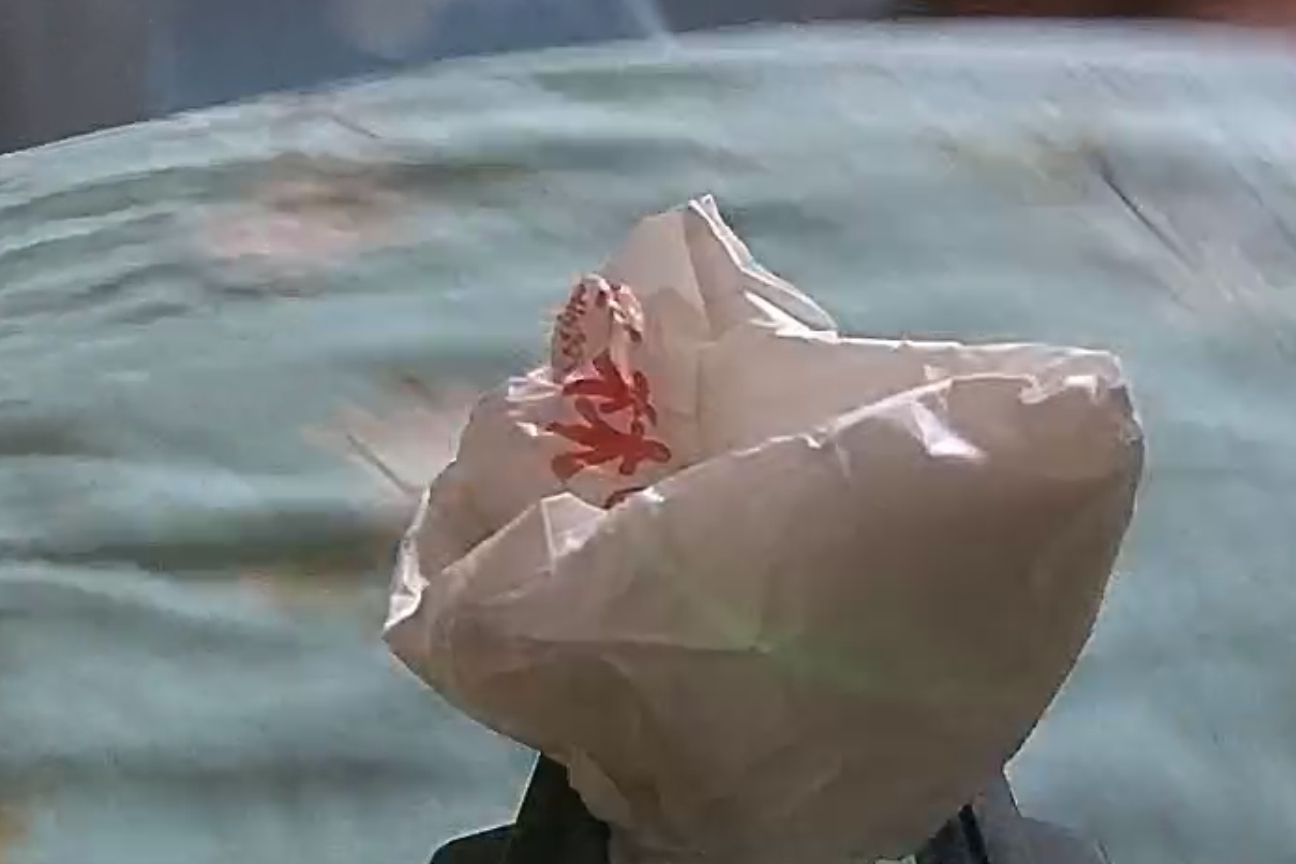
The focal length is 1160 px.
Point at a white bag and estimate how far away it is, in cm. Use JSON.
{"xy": [743, 561], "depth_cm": 7.6}
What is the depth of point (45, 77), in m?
0.256
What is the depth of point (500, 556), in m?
0.082
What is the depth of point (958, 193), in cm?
20.9
